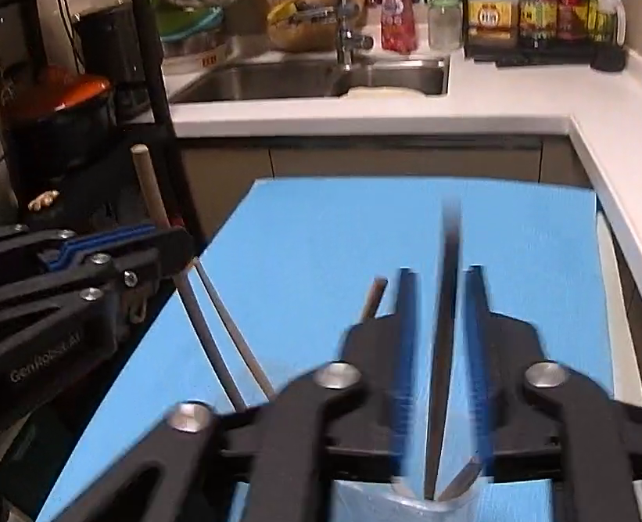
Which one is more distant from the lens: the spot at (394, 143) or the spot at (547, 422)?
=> spot at (394, 143)
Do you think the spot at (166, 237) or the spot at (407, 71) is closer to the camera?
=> spot at (166, 237)
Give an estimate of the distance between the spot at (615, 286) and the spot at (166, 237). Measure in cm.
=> 50.9
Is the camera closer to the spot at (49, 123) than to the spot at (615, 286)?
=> No
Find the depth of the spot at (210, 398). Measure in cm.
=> 46.0
